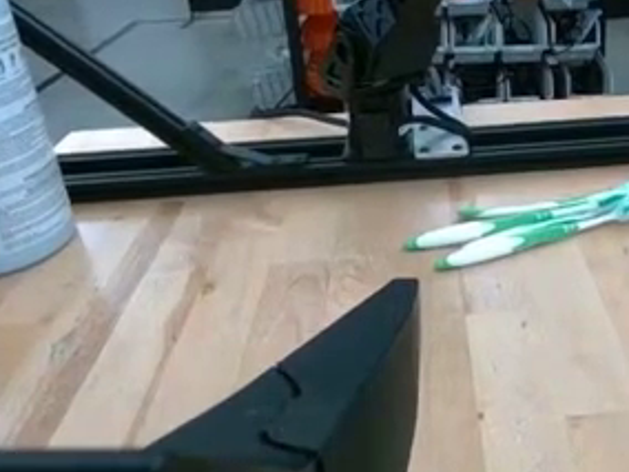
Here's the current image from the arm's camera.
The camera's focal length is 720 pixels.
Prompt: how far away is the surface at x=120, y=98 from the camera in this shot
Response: 0.645 metres

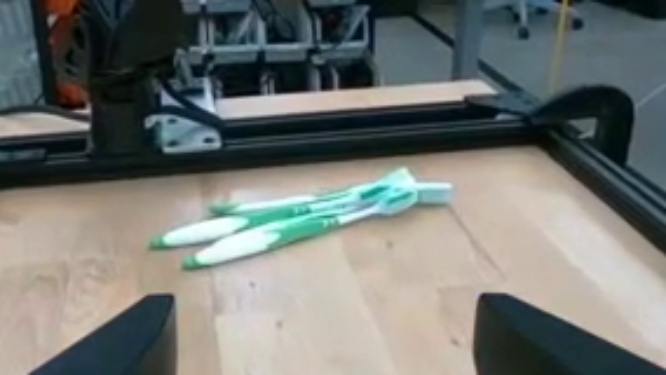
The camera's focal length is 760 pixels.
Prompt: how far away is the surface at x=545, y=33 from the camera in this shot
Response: 4.193 metres

